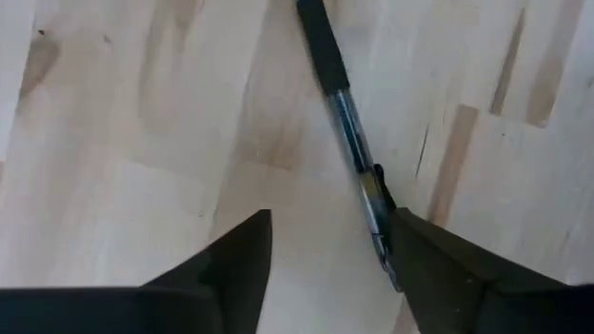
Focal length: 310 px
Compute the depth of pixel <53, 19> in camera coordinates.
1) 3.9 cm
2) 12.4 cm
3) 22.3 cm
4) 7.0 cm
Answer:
2
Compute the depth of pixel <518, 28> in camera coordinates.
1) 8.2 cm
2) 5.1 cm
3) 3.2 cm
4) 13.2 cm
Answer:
4
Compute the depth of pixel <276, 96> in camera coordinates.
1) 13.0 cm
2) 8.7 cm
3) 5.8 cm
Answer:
1
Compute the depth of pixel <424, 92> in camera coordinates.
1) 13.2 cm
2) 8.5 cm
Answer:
1
